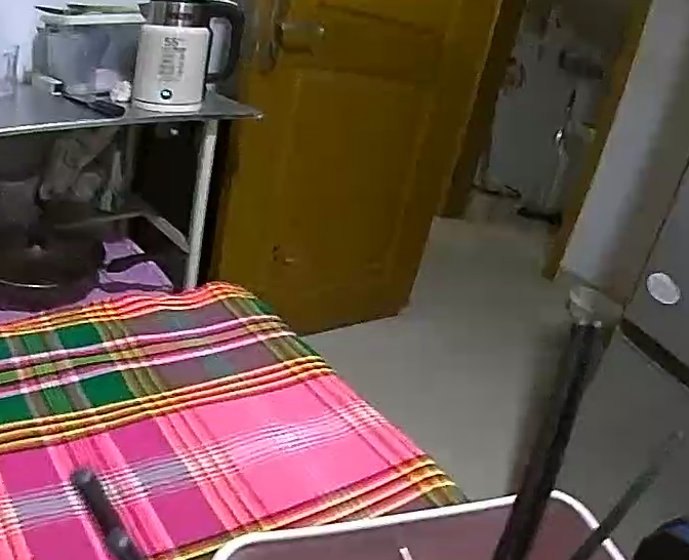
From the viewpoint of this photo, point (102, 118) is 1.1 metres away.
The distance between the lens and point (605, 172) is 2.7 metres.
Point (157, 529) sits 0.3 metres from the camera.
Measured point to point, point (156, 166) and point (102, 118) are 0.5 metres apart.
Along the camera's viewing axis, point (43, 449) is 0.4 metres out.
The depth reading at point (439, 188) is 2.1 metres.
